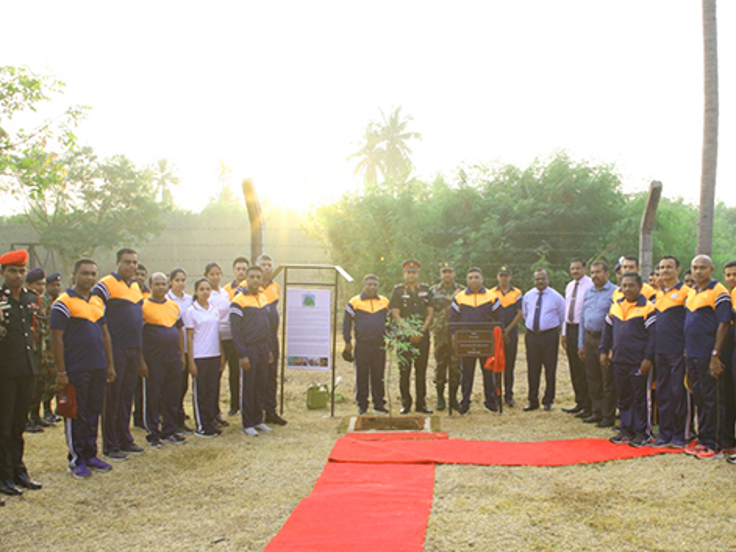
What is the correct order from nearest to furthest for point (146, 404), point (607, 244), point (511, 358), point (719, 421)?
point (719, 421), point (146, 404), point (511, 358), point (607, 244)

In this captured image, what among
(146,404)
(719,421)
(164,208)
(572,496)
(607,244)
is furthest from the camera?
(164,208)

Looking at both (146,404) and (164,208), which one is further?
(164,208)

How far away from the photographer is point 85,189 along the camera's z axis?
3284 centimetres

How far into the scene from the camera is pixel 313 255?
36.3 m

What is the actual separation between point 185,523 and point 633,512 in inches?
121

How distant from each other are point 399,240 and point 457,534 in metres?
11.9

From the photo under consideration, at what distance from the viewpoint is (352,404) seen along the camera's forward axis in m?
9.01

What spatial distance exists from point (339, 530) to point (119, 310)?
125 inches

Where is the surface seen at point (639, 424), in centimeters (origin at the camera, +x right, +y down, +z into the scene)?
(276, 151, 643)

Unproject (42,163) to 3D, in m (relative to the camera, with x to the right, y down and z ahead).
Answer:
(-3.23, -1.12, 7.07)

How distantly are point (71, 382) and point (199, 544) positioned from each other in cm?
227

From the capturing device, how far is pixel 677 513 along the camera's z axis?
4.33m

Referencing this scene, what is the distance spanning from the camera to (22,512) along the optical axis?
4.88 m

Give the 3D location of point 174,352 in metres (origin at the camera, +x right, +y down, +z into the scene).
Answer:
(-1.91, 0.77, 6.81)

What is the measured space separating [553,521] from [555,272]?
10.4 metres

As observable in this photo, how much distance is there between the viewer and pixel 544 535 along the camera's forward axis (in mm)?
4055

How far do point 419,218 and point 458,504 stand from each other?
1219 centimetres

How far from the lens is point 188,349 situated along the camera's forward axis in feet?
23.8

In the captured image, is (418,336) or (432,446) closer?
(432,446)

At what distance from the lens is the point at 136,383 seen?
22.7ft

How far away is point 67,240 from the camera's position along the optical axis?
30.2 m

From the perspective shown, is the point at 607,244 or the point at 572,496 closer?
the point at 572,496
